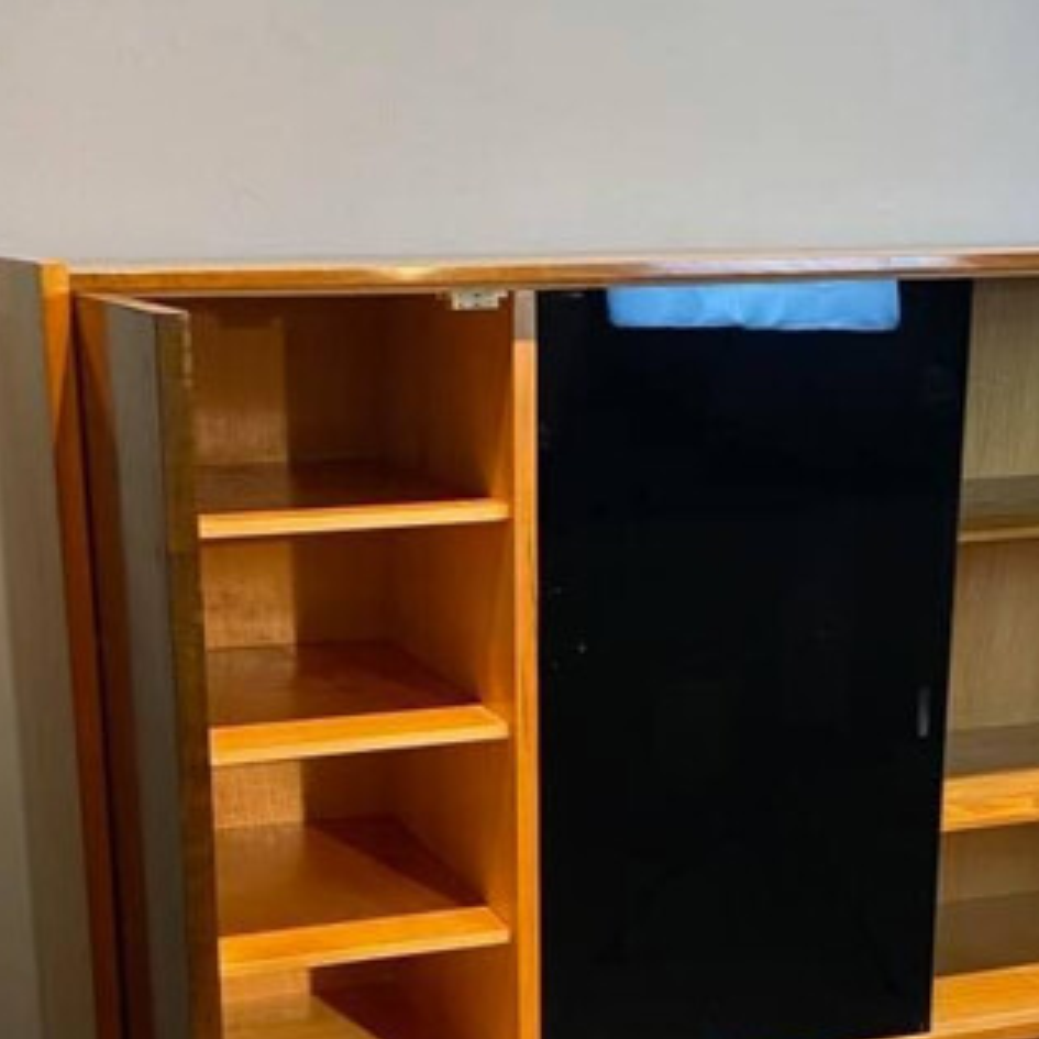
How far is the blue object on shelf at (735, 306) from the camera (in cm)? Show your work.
Edges: (606, 306), (901, 306)
True size ≈ 26.7 cm
Apparent size = 901 - 606 = 295 px
Focal length ≈ 2130 px
Distance from the camera = focal length * true size / apparent size = 2130 * 26.7 / 295 = 192.8 cm
